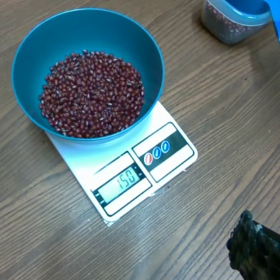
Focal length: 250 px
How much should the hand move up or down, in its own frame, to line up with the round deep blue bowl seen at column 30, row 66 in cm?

Up 1.9 centimeters.

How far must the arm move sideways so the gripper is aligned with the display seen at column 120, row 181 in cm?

Right 0.4 centimeters.

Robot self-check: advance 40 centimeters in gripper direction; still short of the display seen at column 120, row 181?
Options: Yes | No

No

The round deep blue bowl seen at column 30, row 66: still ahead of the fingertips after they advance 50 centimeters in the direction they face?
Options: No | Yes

No

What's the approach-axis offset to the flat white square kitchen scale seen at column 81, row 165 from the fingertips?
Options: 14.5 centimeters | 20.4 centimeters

20.4 centimeters

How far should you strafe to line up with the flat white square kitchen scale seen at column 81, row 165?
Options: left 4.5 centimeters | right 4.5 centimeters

left 4.5 centimeters

